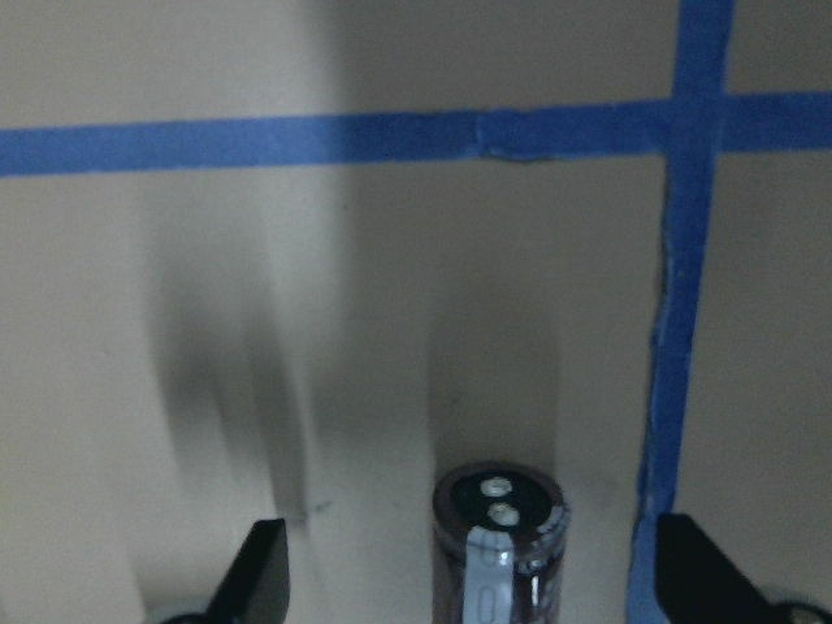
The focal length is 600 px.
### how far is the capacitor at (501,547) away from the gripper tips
approximately 1.7in

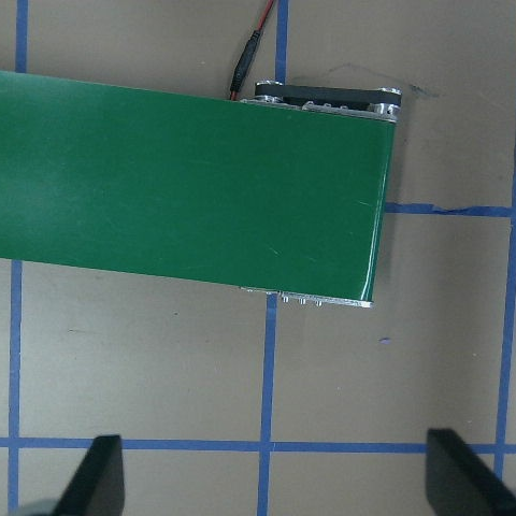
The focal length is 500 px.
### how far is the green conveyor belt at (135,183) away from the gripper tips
approximately 11.4in

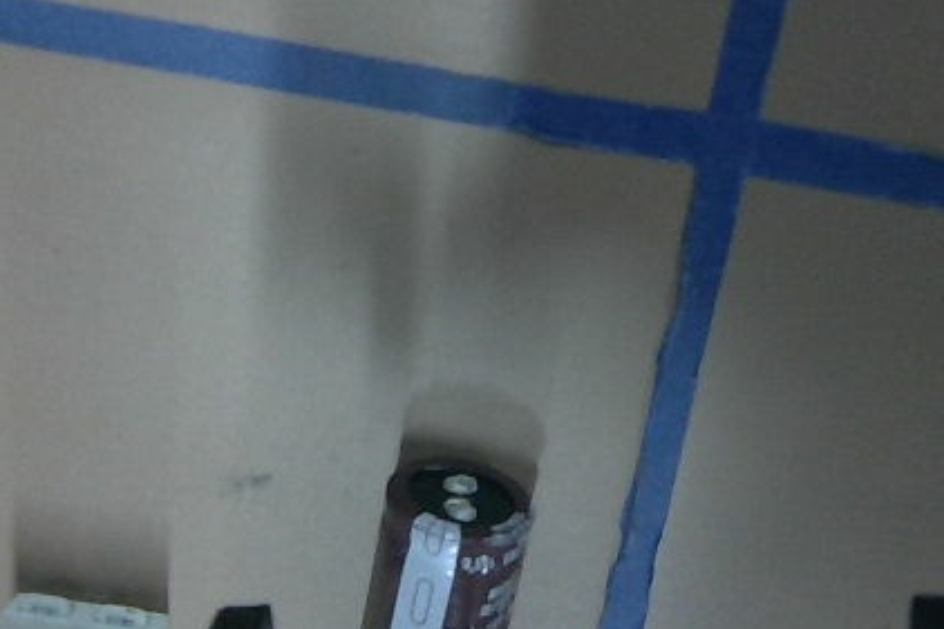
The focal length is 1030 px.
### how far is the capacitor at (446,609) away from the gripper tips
approximately 1.7in

